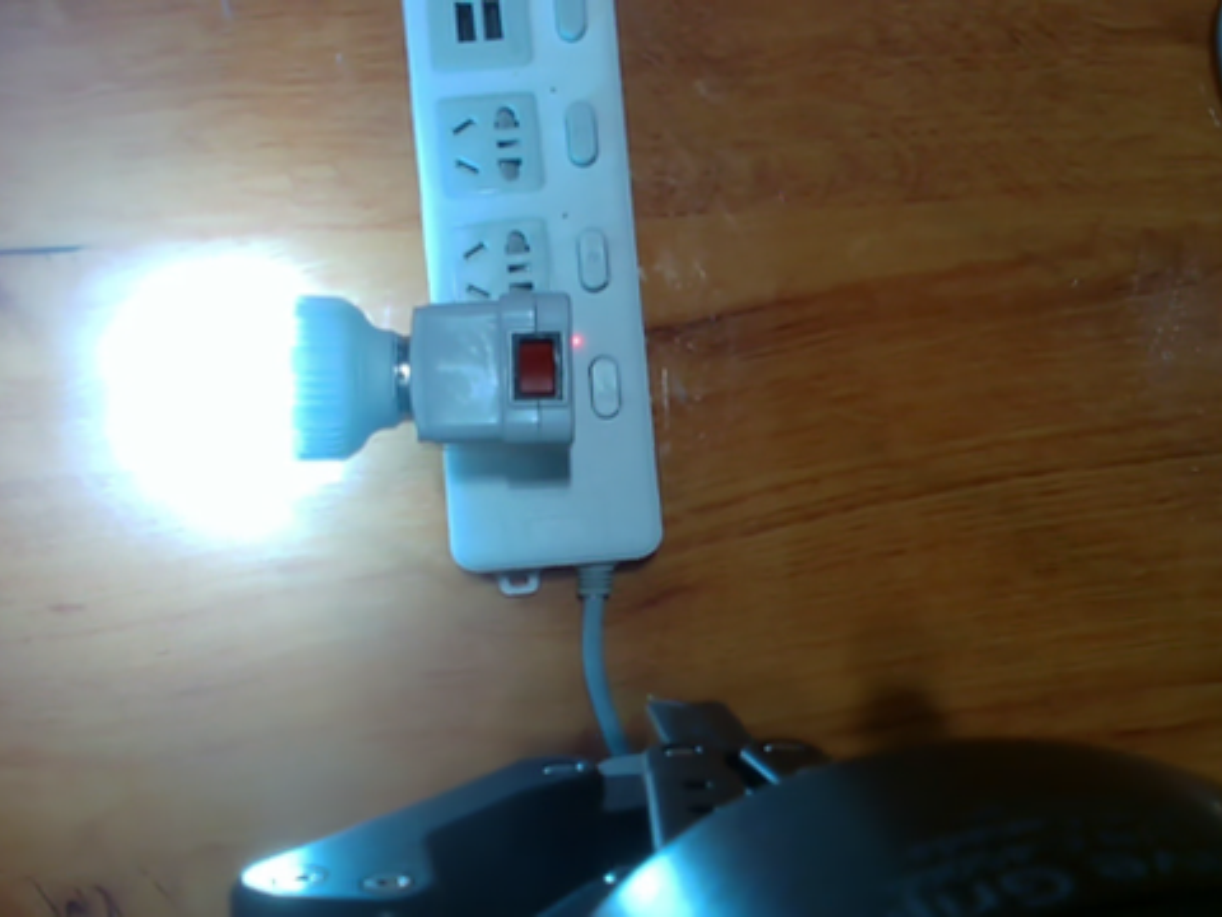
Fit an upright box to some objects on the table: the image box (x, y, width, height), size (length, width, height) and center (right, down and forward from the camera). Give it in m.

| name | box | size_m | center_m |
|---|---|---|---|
| gray cable | [578, 565, 53, 192] | [0.064, 0.012, 0.020] | [-0.003, 0.070, 0.396] |

